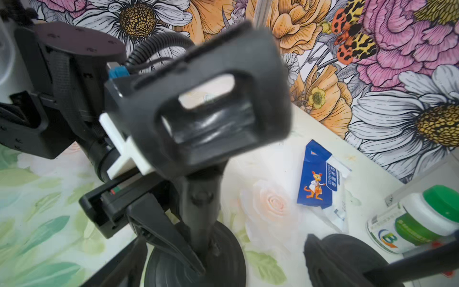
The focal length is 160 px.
**Is the blue gauze bandage packet less than 0.1 meters from where the fingers end?**
No.

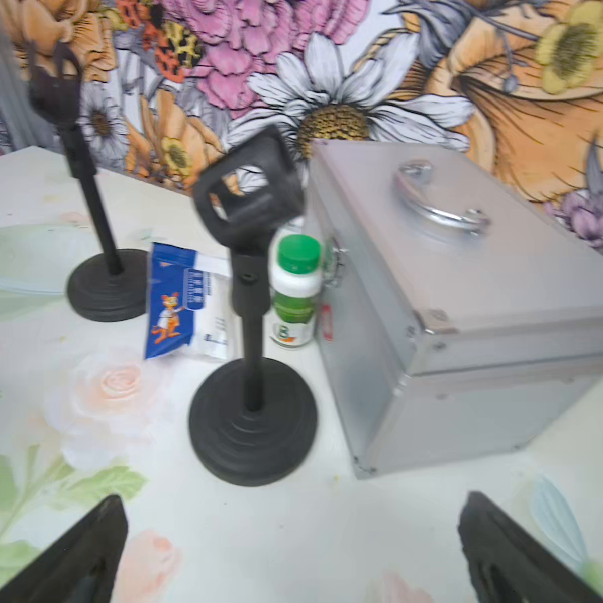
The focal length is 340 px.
**Is the bottle less than 0.4 meters from where the fingers end?**
Yes.

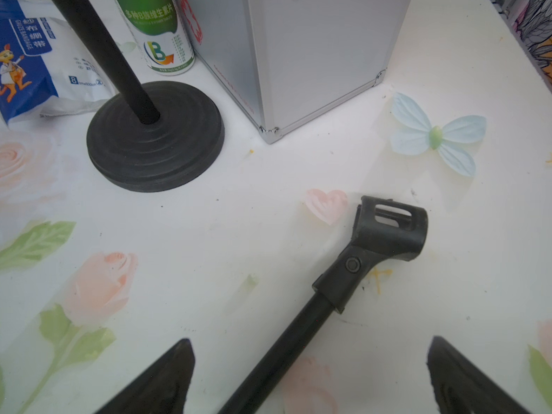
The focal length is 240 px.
**Is the thin pole located at [86, 30] less than 0.3 meters from where the fingers end?**
Yes.

